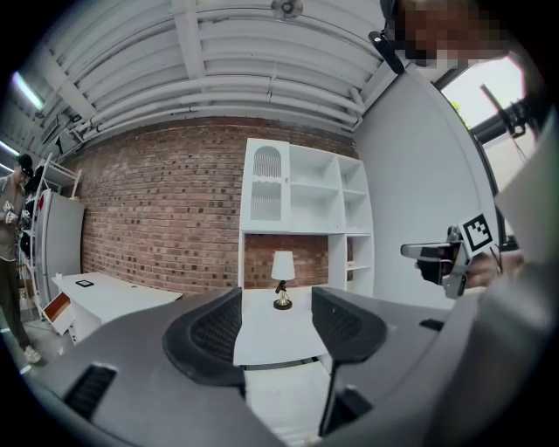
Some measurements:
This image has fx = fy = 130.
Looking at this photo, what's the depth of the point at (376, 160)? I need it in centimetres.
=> Roughly 121.4cm
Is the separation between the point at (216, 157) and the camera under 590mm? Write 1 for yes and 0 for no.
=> 0
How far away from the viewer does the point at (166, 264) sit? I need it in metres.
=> Roughly 0.896m
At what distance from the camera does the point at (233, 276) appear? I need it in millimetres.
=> Roughly 994mm
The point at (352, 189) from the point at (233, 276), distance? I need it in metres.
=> Roughly 1.337m
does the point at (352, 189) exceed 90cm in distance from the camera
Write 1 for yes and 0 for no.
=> 1
